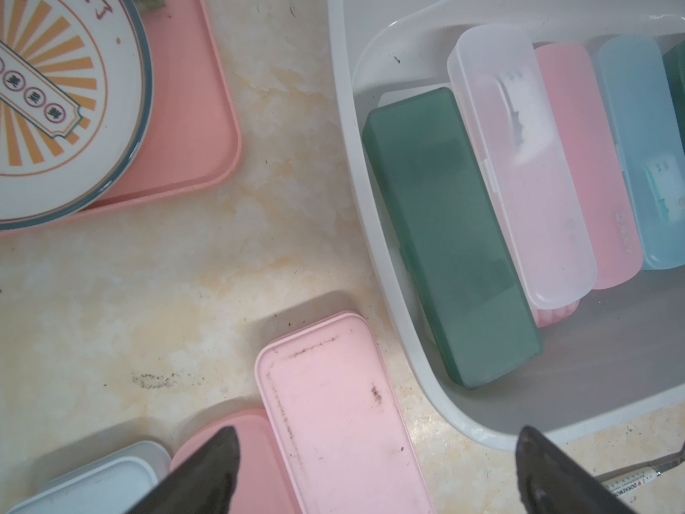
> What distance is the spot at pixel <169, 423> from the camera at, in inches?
8.8 inches
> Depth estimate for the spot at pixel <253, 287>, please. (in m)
0.237 metres
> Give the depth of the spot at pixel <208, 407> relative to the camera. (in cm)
22.6 centimetres
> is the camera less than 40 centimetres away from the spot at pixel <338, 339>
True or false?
True
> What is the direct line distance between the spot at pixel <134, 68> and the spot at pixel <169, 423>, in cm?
24.1 centimetres
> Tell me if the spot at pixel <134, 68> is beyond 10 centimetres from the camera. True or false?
True
